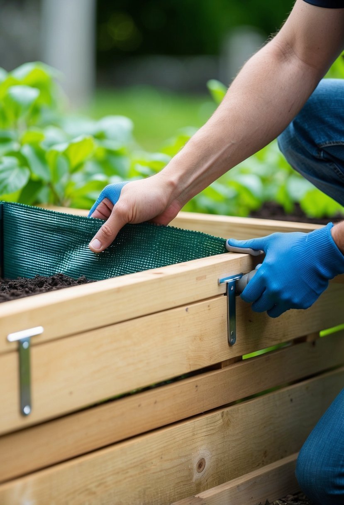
Report the longest visible dimension of the l-shaped metal bracket seen at (x=24, y=365). (Unit: centimeters) Answer: 10.5 cm
